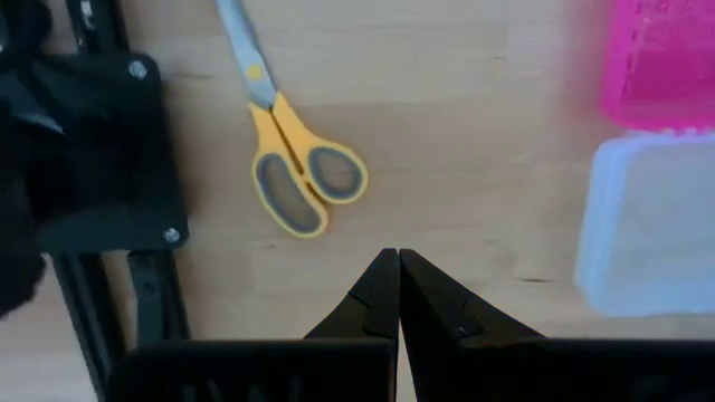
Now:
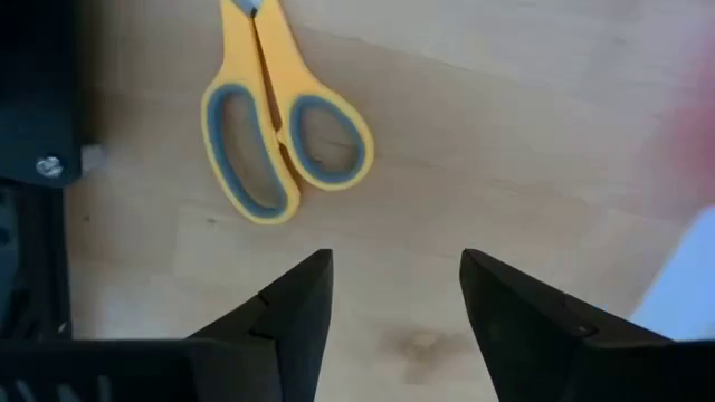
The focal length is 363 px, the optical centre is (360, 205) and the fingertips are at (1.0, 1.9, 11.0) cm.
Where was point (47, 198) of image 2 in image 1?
[166, 257]
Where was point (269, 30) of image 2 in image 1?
[283, 116]
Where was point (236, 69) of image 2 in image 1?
[268, 145]
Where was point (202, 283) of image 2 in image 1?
[277, 291]
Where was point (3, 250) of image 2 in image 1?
[153, 298]
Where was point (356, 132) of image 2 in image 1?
[352, 162]
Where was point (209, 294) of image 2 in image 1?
[285, 297]
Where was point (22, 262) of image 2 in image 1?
[163, 303]
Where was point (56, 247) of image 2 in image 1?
[177, 290]
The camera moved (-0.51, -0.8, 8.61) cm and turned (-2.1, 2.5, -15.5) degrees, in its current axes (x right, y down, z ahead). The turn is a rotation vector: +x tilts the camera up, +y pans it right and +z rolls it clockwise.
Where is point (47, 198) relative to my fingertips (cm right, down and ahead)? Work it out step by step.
In image 1: (166, 257)
Lens distortion: small
Corrected for the turn = (166, 257) rotated by (2.1, -2.5, 15.5) degrees = (140, 188)
Shift in x = 140 - 47 = 93 px
Pixels from centre = 140 - 360 = -220 px
Depth = (focal length * move right - pixels from centre * move ahead) / shift = (363 * (-0.51) - (-220) * 8.61) / 93 = (-185.13 - (-1894.2)) / 93 = 1709.07 / 93 = 18.4 cm
Right of the camera: about -16.1 cm
Down from the camera: about -0.4 cm
From the fingertips = (right, down, depth) - fingertips = (-16.1, -0.4, 18.4) - (1.0, 1.9, 11.0) = (-17.1, -2.3, 7.4) cm
Would the fingertips close on that exact spot? no
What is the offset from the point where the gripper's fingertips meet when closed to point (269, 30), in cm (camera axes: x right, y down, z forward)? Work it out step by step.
In image 1: (283, 116)
Lens distortion: small
Corrected for the turn = (283, 116) rotated by (2.1, -2.5, 15.5) degrees = (295, 81)
Shift in y = 81 - 30 = 51 px
Pixels from centre = 81 - 205 = -124 px
Depth = (focal length * move down - pixels from centre * move ahead) / shift = (363 * (-0.8) - (-124) * 8.61) / 51 = (-290.4 - (-1067.64)) / 51 = 777.24 / 51 = 15.2 cm
Right of the camera = (x - centre x) * depth / focal length = (269 - 360) * 15.2 / 363 = -3.8 cm
Down from the camera = (y - centre y) * depth / focal length = (30 - 205) * 15.2 / 363 = -7.3 cm
From the fingertips = (right, down, depth) - fingertips = (-3.8, -7.3, 15.2) - (1.0, 1.9, 11.0) = (-4.8, -9.2, 4.2) cm
Would the fingertips close on that exact spot? no
